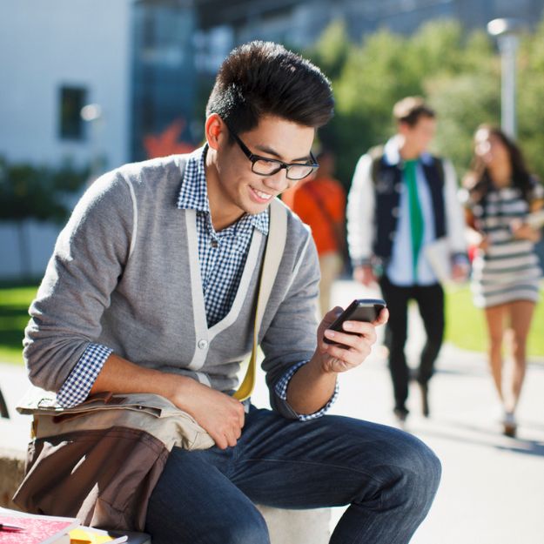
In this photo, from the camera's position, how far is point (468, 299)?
18531mm

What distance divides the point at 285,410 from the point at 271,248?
515mm

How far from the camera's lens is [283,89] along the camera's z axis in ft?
9.07

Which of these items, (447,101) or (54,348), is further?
(447,101)

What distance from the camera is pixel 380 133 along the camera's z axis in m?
42.0

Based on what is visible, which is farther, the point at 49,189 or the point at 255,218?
the point at 49,189

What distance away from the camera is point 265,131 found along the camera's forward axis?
279 centimetres

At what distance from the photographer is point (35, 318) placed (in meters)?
2.62

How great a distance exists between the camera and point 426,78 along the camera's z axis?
135ft

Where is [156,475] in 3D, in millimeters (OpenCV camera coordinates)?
(-307, 540, 2469)

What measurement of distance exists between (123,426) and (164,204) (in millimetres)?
699

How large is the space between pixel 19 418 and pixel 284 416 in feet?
5.95

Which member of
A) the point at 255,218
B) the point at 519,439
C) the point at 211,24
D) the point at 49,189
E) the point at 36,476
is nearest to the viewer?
the point at 36,476

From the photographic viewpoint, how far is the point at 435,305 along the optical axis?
669cm

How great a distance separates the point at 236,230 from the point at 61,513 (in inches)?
40.4

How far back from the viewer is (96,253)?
2.65 metres

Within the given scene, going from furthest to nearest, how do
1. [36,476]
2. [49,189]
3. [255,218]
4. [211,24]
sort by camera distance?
[211,24]
[49,189]
[255,218]
[36,476]

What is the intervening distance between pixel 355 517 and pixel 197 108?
4334cm

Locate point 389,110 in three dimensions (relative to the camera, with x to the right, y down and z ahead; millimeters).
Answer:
(5341, -7319, 42312)

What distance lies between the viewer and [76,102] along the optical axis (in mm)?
41531

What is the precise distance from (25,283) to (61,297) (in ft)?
96.4

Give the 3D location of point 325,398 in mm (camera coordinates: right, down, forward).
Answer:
(167, 390, 2877)

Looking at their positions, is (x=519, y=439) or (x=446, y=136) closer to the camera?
(x=519, y=439)
